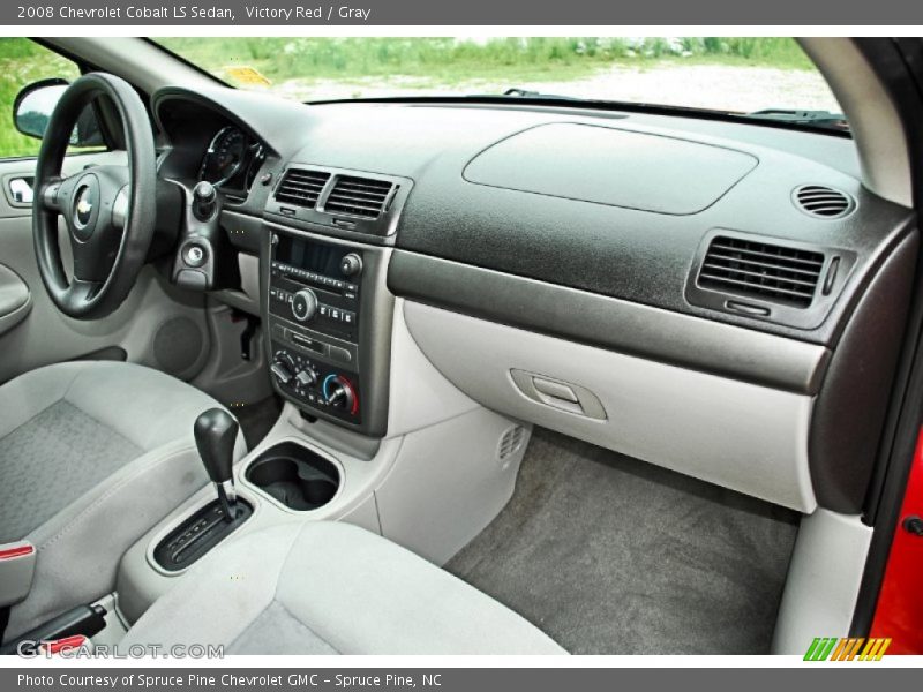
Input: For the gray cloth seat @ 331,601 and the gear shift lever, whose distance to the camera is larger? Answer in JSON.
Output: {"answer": "gear shift lever"}
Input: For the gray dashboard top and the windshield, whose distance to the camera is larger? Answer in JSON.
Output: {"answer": "windshield"}
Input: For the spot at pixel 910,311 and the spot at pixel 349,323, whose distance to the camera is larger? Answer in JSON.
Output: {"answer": "spot at pixel 349,323"}
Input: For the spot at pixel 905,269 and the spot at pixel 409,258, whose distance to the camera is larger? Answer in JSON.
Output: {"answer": "spot at pixel 409,258"}
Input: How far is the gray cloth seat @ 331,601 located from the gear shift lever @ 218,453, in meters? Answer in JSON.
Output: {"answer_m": 0.34}
